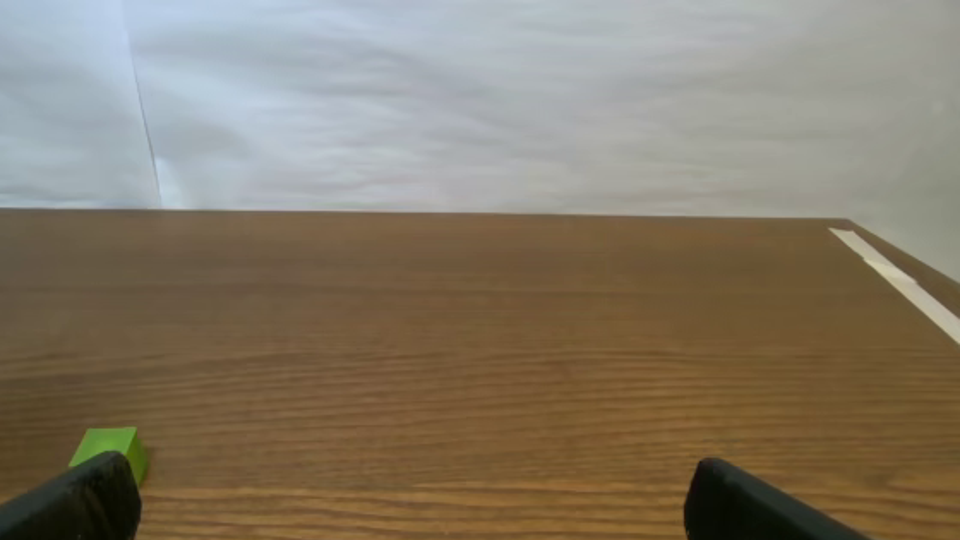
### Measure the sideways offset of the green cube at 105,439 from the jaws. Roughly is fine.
Roughly 7 inches left.

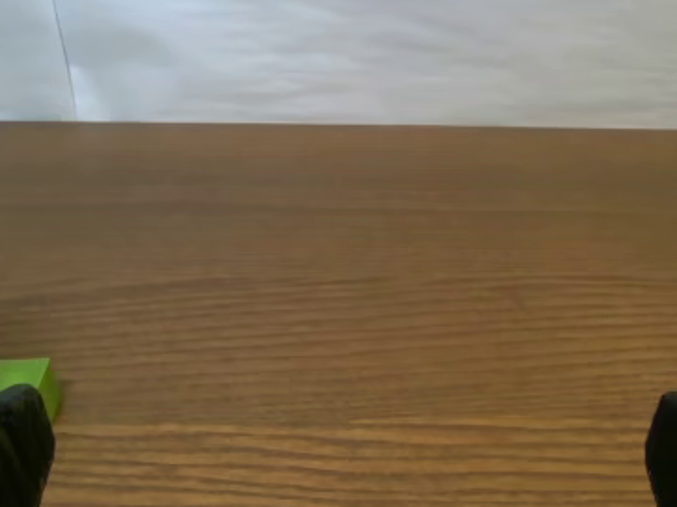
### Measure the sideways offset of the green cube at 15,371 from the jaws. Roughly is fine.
Roughly 7 inches left.

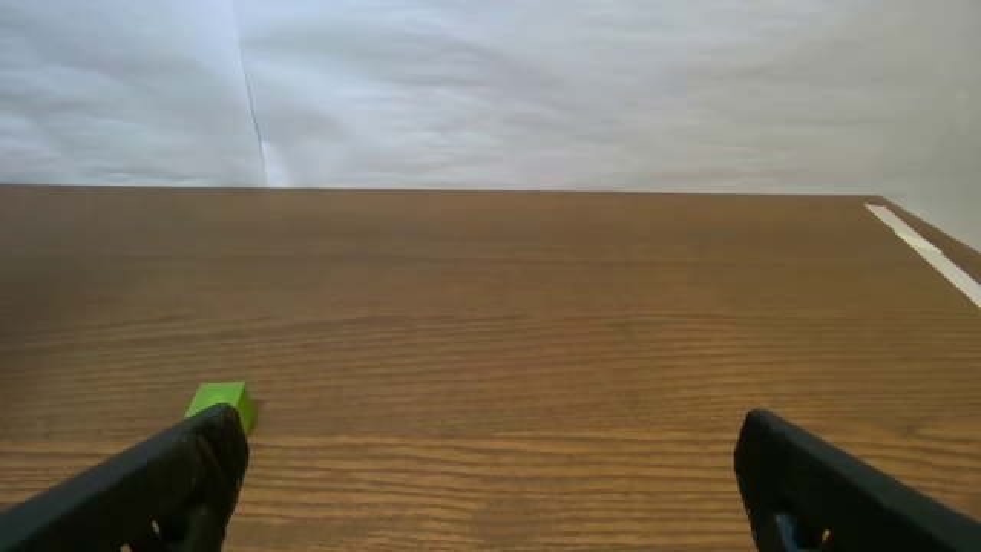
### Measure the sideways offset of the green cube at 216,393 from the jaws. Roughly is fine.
Roughly 7 inches left.

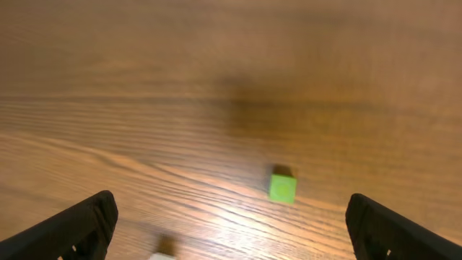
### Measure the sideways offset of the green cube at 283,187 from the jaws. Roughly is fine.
Roughly 2 inches right.

